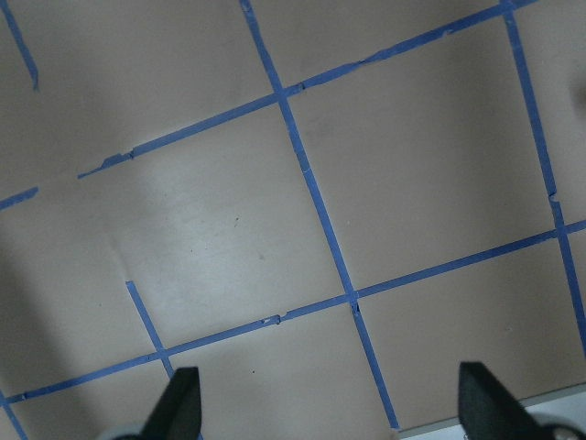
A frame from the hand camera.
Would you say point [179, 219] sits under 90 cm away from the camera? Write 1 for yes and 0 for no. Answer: 1
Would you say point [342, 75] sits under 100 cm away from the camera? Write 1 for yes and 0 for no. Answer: 1
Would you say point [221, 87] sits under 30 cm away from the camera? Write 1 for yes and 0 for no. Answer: 0
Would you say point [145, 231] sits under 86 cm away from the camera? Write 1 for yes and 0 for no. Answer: 1
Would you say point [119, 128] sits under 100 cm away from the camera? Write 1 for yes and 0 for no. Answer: 1
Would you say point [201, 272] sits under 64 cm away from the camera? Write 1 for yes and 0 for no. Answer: 1
